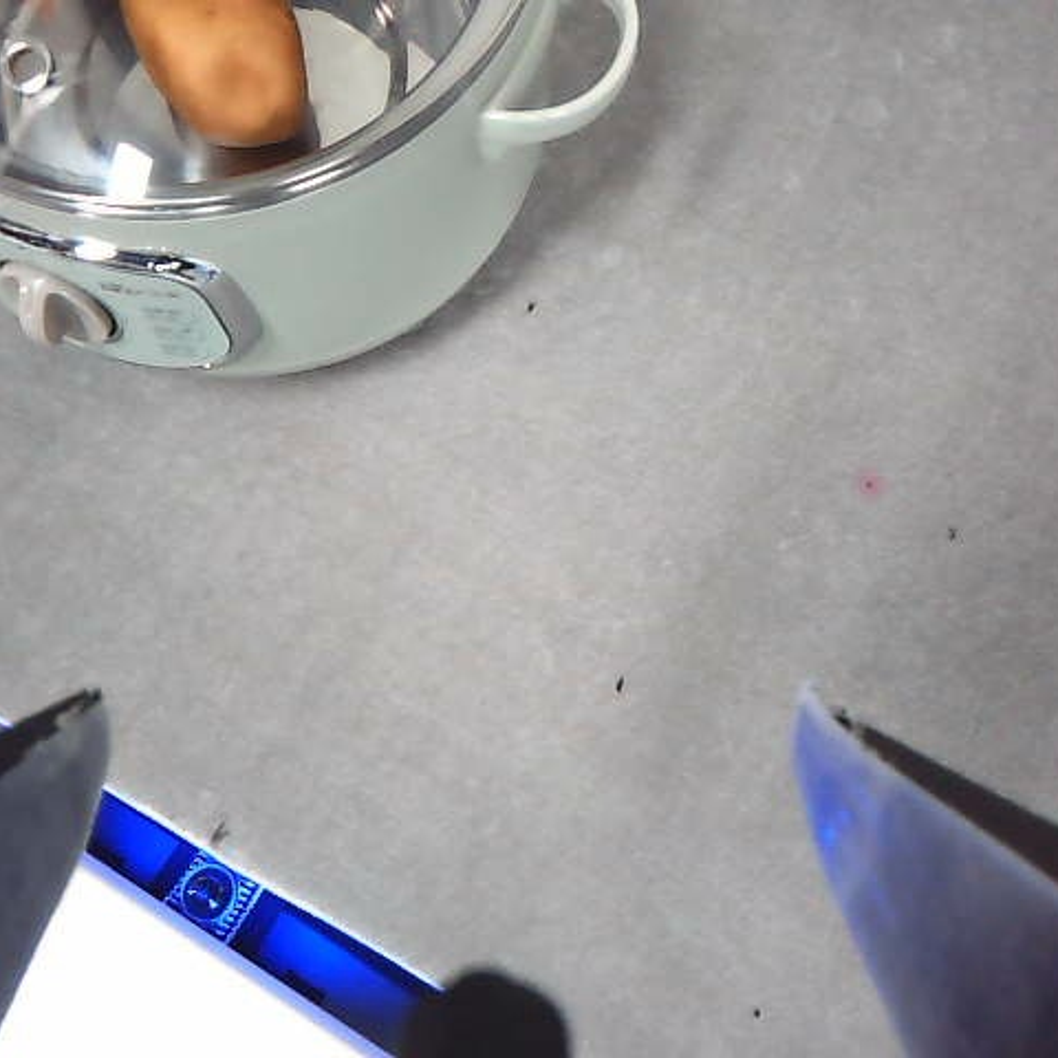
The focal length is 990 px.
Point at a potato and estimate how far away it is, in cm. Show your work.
Position in the image: (217, 62)
Edge pixels: (150, 74), (305, 74)
Apparent size = 305 - 150 = 155 px
Actual size ≈ 5.4 cm
Depth = focal length · actual size / apparent size = 990 · 5.4 / 155 = 34.5 cm
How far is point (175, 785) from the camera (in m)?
0.383
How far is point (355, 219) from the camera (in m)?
0.318
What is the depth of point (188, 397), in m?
0.424
